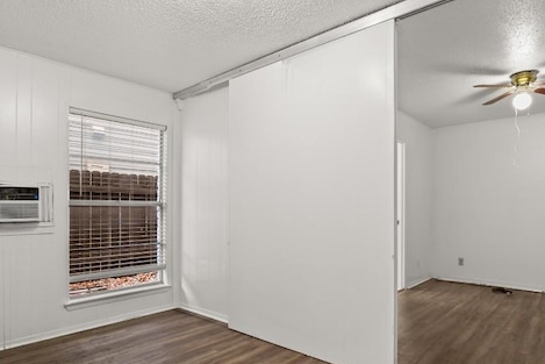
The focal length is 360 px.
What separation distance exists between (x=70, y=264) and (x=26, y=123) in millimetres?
1442

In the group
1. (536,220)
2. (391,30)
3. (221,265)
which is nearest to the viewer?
(391,30)

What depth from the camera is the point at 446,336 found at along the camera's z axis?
3.49 meters

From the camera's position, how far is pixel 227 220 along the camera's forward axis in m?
3.95

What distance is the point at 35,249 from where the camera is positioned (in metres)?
3.38

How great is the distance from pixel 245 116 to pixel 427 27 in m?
1.78

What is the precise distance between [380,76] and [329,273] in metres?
1.58

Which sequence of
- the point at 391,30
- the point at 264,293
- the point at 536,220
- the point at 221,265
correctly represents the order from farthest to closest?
the point at 536,220 > the point at 221,265 > the point at 264,293 > the point at 391,30

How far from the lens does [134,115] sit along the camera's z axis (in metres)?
4.18

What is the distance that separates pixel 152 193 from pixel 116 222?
55cm

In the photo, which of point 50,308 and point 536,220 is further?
point 536,220

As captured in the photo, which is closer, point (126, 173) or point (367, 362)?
point (367, 362)

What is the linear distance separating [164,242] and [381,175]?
9.55ft

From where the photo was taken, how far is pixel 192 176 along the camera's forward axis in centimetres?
443

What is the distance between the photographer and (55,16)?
2.75 m

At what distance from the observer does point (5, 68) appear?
3.25 m

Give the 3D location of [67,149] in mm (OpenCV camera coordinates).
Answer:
(-2072, -327, 3647)

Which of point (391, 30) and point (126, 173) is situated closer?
point (391, 30)

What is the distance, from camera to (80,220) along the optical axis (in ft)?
12.4

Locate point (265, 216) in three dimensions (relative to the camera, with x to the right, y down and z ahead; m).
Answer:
(-0.07, 0.33, 3.43)

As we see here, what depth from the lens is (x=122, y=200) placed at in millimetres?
4124

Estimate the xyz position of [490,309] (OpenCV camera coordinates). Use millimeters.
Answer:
(2685, 1575, 4417)

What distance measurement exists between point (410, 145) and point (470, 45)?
259cm
